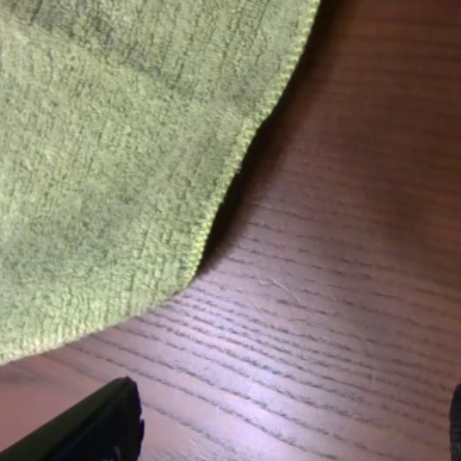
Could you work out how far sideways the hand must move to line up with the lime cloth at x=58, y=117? left 94 millimetres
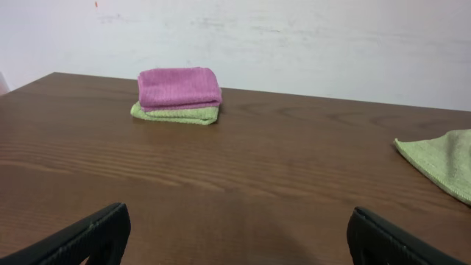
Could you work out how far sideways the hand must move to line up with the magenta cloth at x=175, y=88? left 120 millimetres
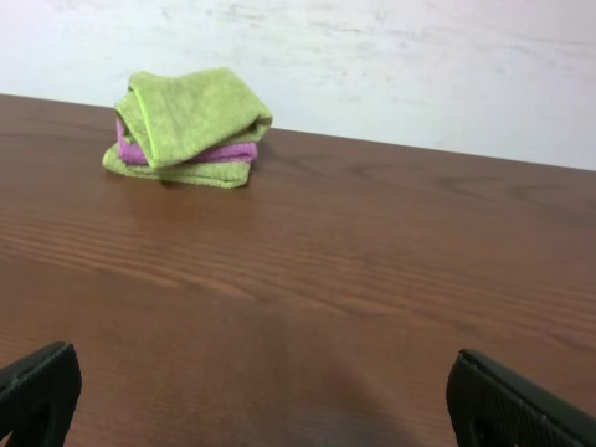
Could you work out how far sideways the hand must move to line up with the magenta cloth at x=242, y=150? left 22 millimetres
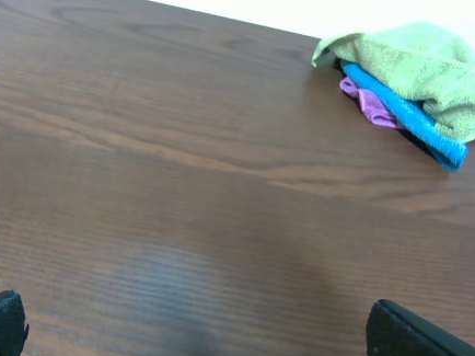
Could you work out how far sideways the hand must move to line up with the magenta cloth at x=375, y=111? right 209 millimetres
